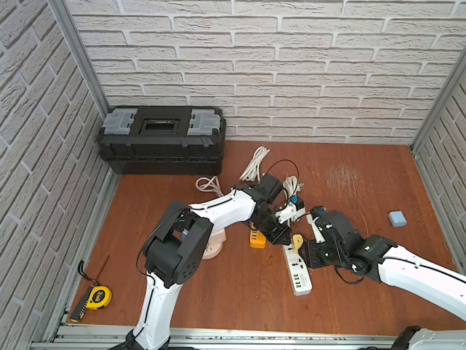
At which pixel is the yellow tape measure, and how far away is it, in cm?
(96, 297), 83.6 cm
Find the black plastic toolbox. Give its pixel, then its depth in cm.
(131, 140), 100.5 cm
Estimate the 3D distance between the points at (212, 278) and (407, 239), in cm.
61.8
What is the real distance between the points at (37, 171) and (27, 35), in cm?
33.0
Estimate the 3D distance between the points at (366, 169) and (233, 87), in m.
0.58
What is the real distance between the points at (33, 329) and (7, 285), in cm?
17.0
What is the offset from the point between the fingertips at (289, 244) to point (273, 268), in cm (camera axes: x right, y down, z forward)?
-4.9, 6.9, -0.9
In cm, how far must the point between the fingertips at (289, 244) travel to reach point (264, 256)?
8.6
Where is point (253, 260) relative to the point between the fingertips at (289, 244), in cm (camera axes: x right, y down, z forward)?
-10.9, 4.8, 0.5
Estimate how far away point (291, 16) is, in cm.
88.6
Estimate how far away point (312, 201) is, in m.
1.07
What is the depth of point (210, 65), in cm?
101.4
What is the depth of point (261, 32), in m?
0.93
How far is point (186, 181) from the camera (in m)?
1.10
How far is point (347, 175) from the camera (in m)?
1.14
